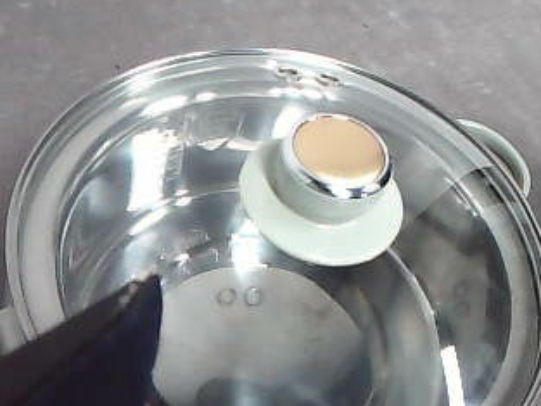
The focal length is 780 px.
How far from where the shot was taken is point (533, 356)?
338mm

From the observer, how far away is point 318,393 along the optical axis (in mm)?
408

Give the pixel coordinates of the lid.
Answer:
(284, 277)

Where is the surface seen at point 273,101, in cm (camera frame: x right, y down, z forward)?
(0.2, -5.4, 41.2)

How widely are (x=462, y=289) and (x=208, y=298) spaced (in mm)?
134

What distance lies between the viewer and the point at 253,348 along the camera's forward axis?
0.416 m

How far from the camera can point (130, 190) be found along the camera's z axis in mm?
396

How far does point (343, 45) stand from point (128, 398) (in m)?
0.558

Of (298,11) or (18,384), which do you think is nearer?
(18,384)

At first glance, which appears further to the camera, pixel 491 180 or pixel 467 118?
pixel 467 118

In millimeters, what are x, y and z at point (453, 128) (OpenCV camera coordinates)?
(98, -39, 411)

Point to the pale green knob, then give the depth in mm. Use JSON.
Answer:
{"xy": [320, 185], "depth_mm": 300}

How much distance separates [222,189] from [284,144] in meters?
0.128

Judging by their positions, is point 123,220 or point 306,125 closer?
point 306,125

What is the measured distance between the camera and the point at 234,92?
1.327 ft

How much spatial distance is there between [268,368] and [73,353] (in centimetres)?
31.3

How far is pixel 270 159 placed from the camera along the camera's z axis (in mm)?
327

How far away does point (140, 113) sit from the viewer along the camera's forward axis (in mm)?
385

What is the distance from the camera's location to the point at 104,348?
4.38 inches
